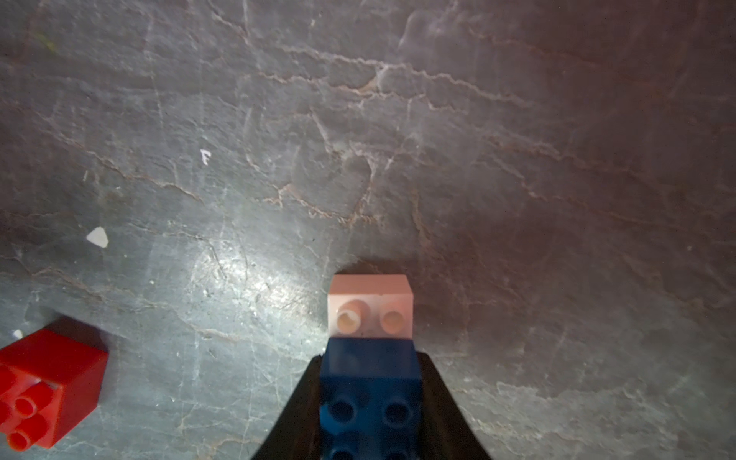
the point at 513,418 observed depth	0.128 meters
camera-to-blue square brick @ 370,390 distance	0.079 meters
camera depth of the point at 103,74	0.100 meters
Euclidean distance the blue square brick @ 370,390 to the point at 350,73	0.103 meters
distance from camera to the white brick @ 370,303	0.095 meters
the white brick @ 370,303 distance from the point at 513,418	0.100 meters
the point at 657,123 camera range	0.102 meters
